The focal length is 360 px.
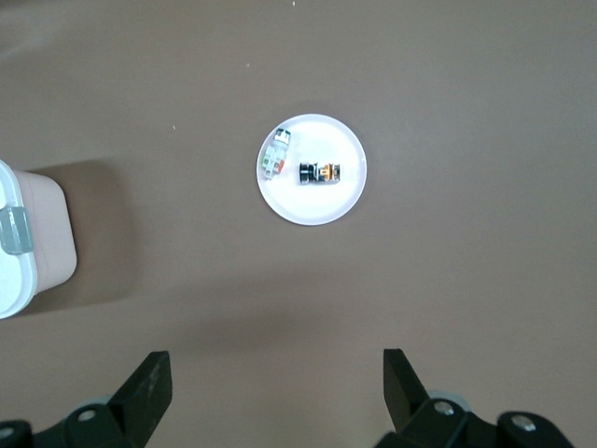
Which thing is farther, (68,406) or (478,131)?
(68,406)

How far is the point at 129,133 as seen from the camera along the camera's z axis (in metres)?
0.634

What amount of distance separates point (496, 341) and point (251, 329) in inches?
16.85

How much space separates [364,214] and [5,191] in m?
0.534

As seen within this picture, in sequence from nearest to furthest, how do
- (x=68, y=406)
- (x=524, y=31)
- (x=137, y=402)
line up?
(x=137, y=402), (x=524, y=31), (x=68, y=406)

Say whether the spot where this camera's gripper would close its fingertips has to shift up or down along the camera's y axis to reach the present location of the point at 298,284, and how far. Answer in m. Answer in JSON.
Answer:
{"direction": "down", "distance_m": 0.043}

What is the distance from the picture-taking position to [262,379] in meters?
0.647

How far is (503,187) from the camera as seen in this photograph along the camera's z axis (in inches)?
23.78

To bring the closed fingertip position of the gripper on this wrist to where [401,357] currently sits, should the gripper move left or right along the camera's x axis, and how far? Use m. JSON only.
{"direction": "right", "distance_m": 0.050}

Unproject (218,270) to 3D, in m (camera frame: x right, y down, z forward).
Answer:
(-0.145, 0.079, 0.640)

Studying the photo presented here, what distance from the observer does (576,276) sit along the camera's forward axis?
0.606 metres

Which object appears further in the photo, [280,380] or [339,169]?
[280,380]

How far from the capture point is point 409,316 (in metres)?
0.626

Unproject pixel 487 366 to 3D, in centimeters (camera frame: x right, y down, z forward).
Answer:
(32.5, 24.5, 62.3)

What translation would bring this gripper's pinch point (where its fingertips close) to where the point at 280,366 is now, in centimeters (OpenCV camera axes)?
(-2.6, 19.2, 48.0)

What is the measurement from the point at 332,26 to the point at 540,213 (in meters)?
0.471

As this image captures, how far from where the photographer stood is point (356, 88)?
1.996ft

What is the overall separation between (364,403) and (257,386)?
0.631 feet

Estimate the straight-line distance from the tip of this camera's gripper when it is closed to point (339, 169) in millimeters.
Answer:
460

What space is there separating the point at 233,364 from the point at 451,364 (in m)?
0.384

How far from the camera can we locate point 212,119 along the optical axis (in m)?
0.625

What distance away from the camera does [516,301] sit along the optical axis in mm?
614

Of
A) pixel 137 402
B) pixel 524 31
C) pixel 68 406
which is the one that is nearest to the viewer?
pixel 137 402

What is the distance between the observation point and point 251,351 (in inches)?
25.38

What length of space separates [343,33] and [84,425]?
25.39 inches

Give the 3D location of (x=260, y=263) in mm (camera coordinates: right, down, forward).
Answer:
(-70, 67, 635)

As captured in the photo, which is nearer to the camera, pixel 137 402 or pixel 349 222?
pixel 137 402
